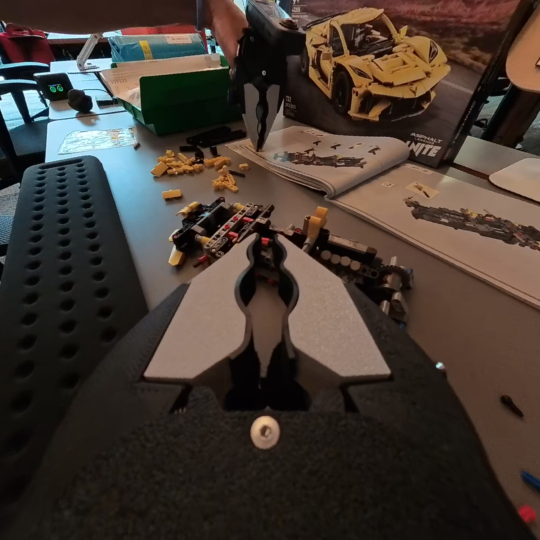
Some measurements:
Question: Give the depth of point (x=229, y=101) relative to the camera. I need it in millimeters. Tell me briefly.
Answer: About 418 millimetres from the camera.

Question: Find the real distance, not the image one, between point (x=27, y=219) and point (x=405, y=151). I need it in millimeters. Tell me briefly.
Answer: That's roughly 517 millimetres.

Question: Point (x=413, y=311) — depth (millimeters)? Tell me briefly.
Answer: Its depth is about 212 millimetres.

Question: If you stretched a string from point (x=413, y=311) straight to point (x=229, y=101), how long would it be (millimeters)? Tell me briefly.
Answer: Around 431 millimetres, point to point.

